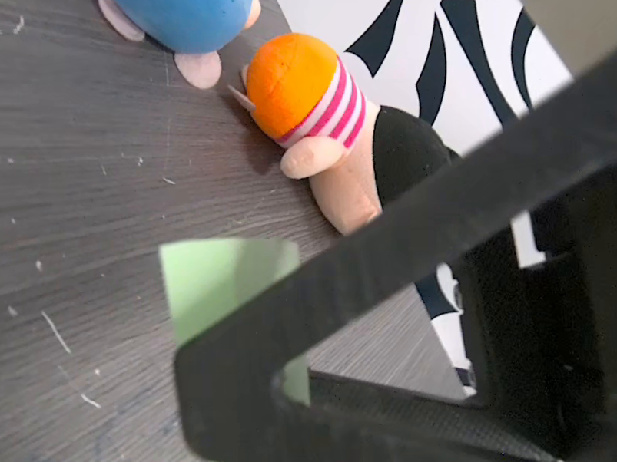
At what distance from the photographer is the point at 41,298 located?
0.187 m

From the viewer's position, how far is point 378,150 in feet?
1.238

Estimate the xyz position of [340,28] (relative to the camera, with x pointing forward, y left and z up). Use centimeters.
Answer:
(63.2, -3.7, 21.5)

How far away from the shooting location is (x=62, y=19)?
273 mm

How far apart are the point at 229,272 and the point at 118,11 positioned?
28.8 cm

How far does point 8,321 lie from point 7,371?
17 mm

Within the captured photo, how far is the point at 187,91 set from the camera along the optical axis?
1.126 ft

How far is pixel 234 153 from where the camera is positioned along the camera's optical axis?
14.22 inches

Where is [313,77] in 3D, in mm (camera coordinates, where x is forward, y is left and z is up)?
(359, -3, 93)

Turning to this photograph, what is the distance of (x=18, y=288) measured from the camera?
182 mm

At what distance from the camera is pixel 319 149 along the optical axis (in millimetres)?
360

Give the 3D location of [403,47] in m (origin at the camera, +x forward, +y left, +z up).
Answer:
(0.606, -0.105, 0.186)

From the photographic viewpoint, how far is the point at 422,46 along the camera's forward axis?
59.7cm

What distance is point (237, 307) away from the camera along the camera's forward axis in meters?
0.065
